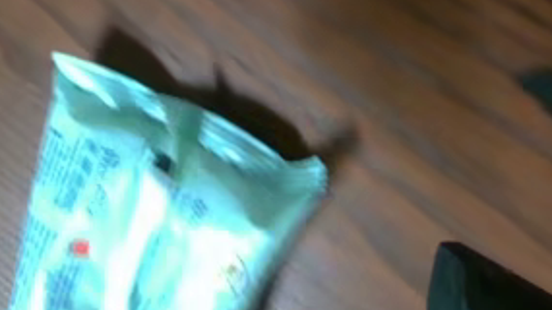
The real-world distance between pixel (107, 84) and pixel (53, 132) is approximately 2 cm.
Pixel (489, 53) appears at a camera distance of 17 cm.
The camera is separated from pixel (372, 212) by 18 cm.
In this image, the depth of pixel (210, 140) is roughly 17 cm.
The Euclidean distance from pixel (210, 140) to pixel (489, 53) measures 7 cm.
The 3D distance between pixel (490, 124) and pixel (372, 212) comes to 4 cm.
